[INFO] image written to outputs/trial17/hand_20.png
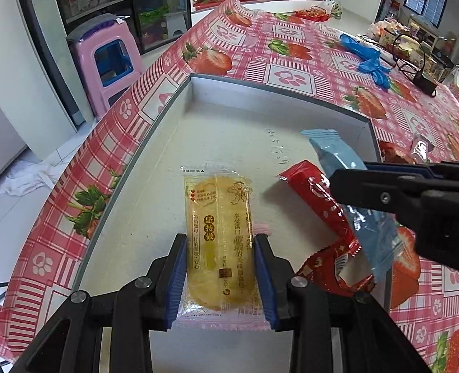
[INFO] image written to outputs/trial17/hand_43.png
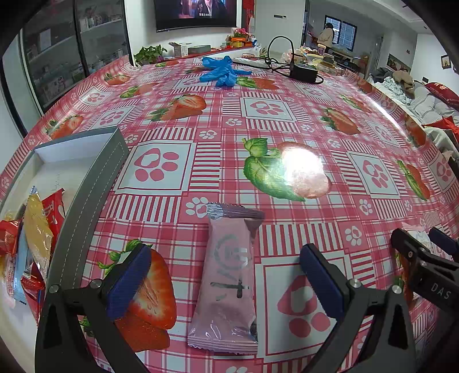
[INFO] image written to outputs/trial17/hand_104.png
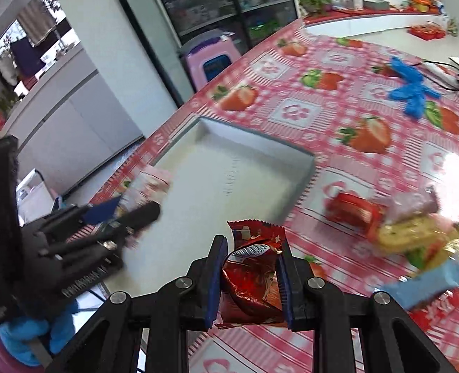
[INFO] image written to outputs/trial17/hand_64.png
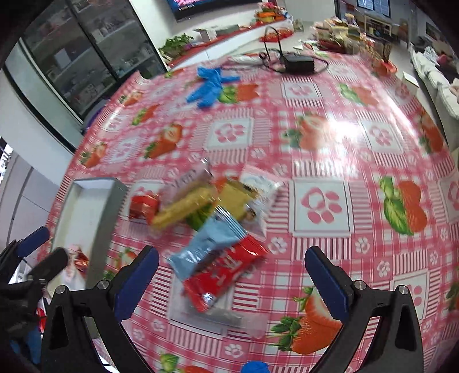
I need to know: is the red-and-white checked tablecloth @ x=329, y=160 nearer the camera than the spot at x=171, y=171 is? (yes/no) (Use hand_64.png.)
yes
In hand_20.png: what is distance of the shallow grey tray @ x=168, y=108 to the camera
around 18.5 cm
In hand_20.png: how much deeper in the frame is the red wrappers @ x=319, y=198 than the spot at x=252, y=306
around 6.1 cm
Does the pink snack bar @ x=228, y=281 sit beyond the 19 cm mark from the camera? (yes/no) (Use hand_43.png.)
no
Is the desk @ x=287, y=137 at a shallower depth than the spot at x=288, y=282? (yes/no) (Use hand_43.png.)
no
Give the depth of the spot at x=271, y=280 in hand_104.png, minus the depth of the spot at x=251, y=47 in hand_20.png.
-23.6 cm
